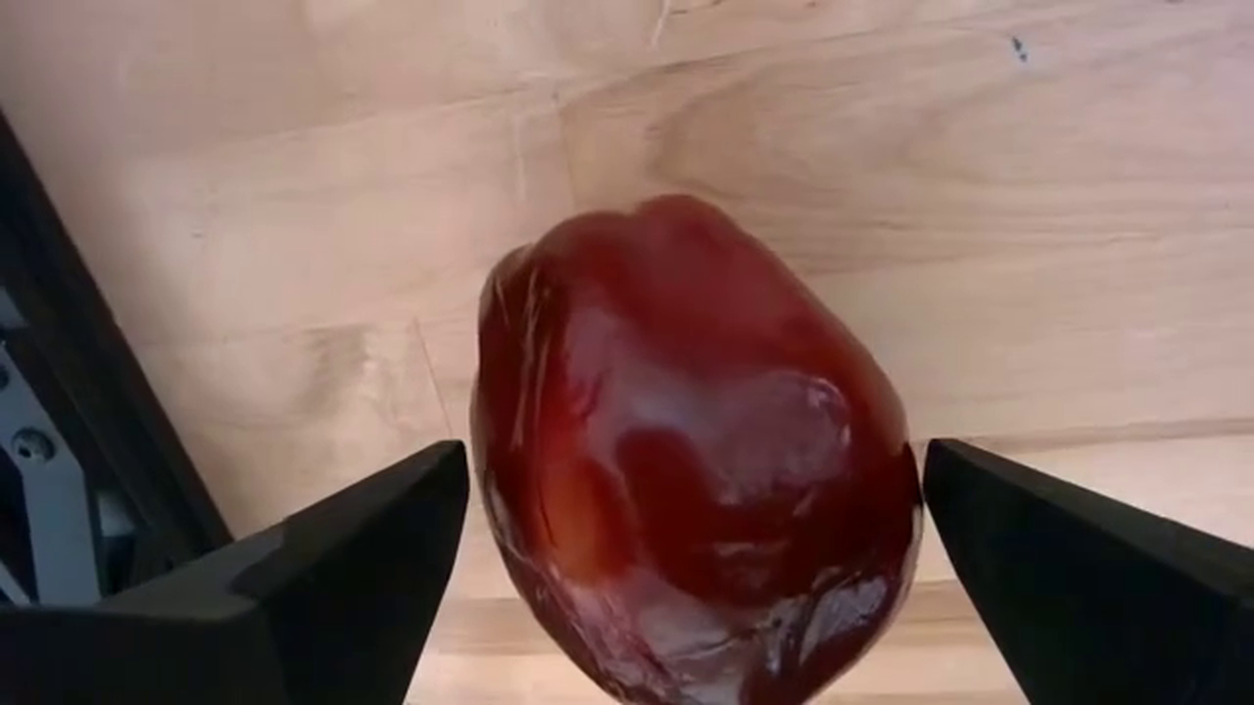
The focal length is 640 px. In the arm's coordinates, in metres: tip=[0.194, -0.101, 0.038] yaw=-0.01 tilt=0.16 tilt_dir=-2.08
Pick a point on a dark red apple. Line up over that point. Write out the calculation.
Dark red apple: pixel (696, 451)
Going straight down, the gripper lands at: (690, 469)
Error right in the image ≈ 0.000 m
Error up in the image ≈ 0.018 m
Image right, in the arm's axes = (cos(yaw), sin(yaw)) = (cos(-0.01), sin(-0.01)) = (1.000, -0.010)
Image up, in the arm's axes = (-sin(yaw), cos(yaw)) = (0.010, 1.000)
Move = error right · image right + error up · image up = 0.000 · (1.000, -0.010) + 0.018 · (0.010, 1.000) = (0.000, 0.018) m
New position = tip + move = (0.194, -0.101) + (0.000, 0.018) = (0.194, -0.083) m
Length of the move = √(0.000² + 0.018²) = 0.018 m
Lined up before moving (within 0.02 m)? 0.018 < 0.02, so yes
